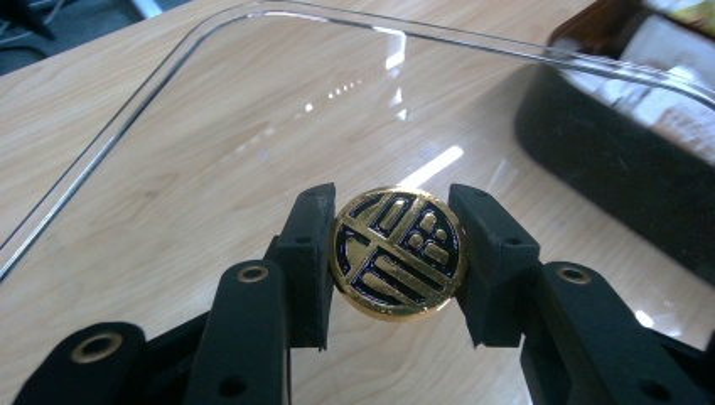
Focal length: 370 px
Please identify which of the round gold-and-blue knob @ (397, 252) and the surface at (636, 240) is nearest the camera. the round gold-and-blue knob @ (397, 252)
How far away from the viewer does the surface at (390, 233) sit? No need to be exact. 9 cm
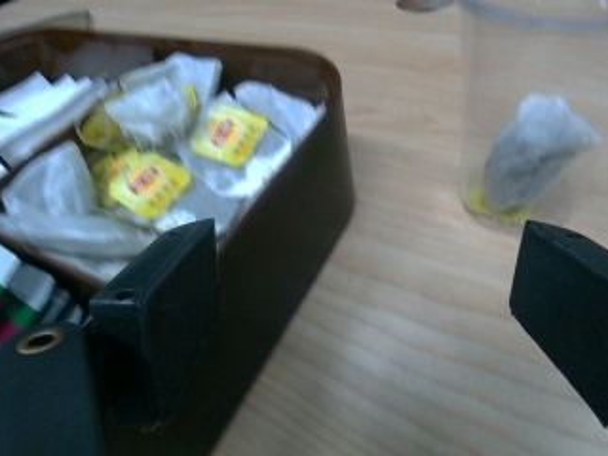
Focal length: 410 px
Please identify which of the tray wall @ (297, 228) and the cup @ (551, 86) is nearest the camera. the cup
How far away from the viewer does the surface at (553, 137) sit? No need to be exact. 13 cm
